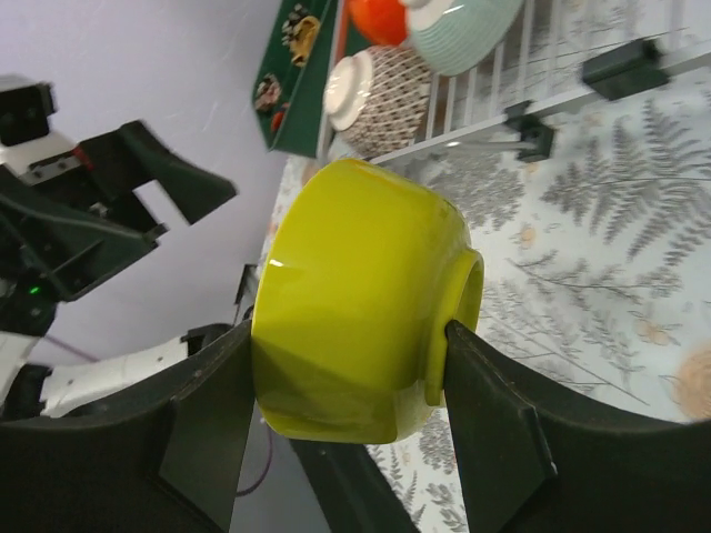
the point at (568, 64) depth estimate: 319 millimeters
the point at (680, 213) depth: 242 millimeters
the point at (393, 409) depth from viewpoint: 132 millimeters
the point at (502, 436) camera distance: 86 millimeters
